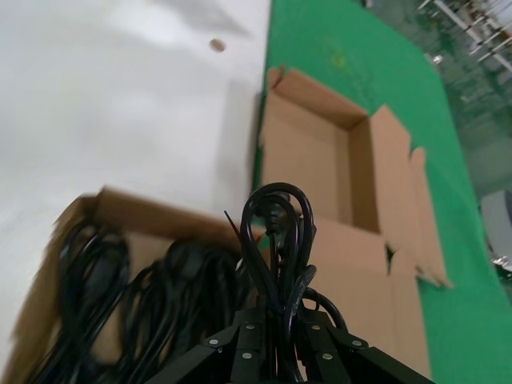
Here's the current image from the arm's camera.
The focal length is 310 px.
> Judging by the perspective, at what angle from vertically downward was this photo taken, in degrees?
38 degrees
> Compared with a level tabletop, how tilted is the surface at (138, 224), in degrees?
77 degrees
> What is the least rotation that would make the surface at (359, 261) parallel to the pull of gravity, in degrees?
73 degrees
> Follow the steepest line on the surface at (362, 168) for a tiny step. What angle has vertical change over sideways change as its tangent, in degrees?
81 degrees
